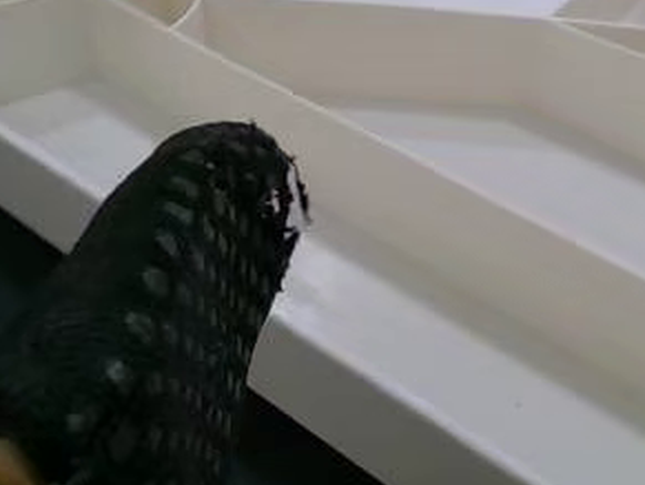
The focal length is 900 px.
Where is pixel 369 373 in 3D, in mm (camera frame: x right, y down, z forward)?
(8, 20, 145)

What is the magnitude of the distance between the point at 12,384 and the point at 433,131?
16.8cm

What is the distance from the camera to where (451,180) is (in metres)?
0.178

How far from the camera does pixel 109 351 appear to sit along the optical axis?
0.066 metres

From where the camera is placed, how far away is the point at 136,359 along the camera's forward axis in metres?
0.067

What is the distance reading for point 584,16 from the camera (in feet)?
0.774

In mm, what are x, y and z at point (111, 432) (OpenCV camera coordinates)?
(-14, 12, 64)

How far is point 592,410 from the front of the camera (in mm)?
168

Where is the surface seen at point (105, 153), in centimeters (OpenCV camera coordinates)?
(-5.1, -2.2, 22.0)

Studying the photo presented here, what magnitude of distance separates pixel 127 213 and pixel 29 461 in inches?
0.96

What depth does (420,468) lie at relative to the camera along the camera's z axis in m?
0.149

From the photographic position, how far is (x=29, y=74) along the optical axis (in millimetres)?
234

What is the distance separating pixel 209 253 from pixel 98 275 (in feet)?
0.041

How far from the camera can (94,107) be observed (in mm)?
233

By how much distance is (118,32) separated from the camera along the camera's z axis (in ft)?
0.746

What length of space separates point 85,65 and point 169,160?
0.165 meters
